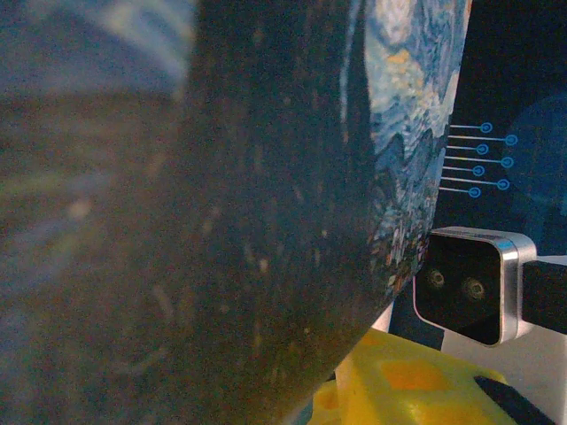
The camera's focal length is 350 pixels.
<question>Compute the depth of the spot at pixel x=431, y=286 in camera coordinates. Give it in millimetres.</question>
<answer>148mm</answer>
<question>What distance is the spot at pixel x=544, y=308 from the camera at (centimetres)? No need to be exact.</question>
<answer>12cm</answer>
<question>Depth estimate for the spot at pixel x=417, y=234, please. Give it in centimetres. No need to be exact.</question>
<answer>11cm</answer>
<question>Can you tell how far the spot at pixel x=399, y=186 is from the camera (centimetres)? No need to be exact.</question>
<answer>8cm</answer>
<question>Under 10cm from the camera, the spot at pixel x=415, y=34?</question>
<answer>yes</answer>
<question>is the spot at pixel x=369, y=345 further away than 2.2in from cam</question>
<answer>yes</answer>
